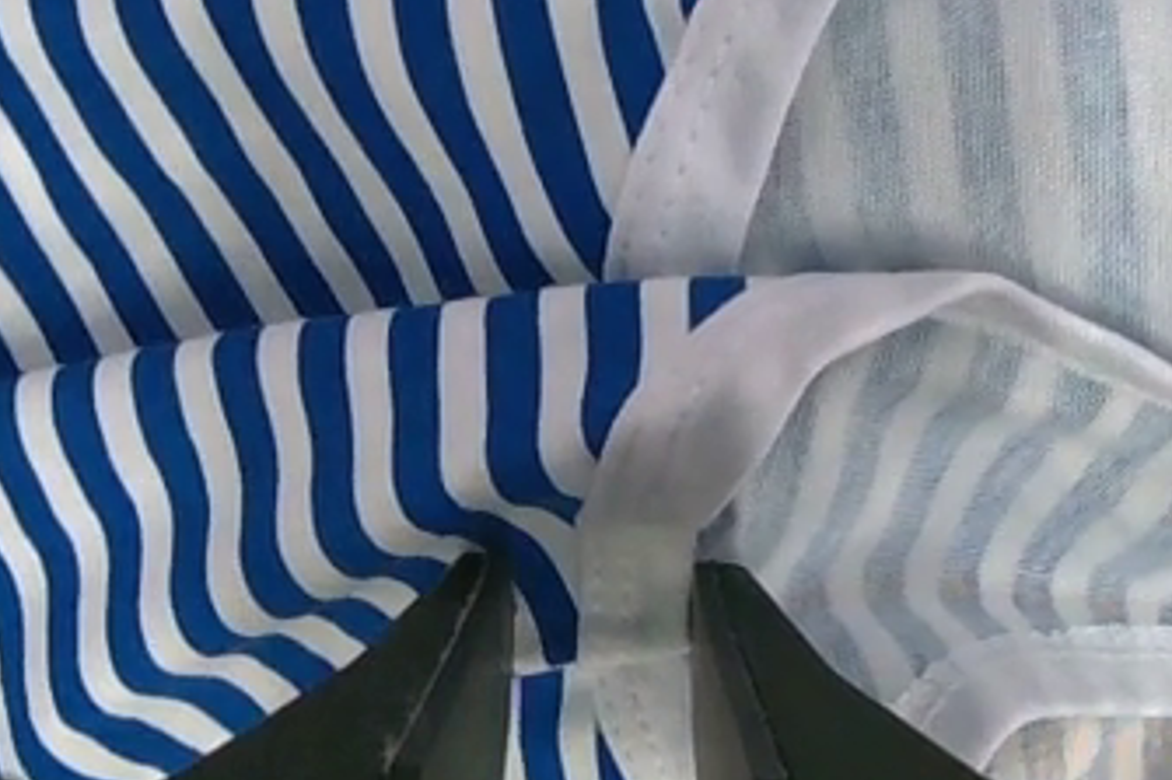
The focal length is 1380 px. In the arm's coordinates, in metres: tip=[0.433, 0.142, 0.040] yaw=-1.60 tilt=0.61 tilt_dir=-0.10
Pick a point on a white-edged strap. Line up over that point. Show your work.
White-edged strap: pixel (596, 606)
Going straight down, the gripper lands at: (592, 590)
Offset right in the image ≈ 0.000 m
Offset up in the image ≈ 0.000 m
Image right, in the arm's axes = (cos(yaw), sin(yaw)) = (cos(-1.60), sin(-1.60)) = (-0.029, -1.000)
Image up, in the arm's axes = (-sin(yaw), cos(yaw)) = (1.000, -0.029)
Move = offset right × image right + offset up × image up = 0.000 × (-0.029, -1.000) + 0.000 × (1.000, -0.029) = (0.000, 0.000) m
New position = tip + move = (0.433, 0.142) + (0.000, 0.000) = (0.433, 0.142) m
Length of the move = √(0.000² + 0.000²) = 0.000 m
Lined up before the move (within 0.02 m)? 0.000 < 0.02, so yes
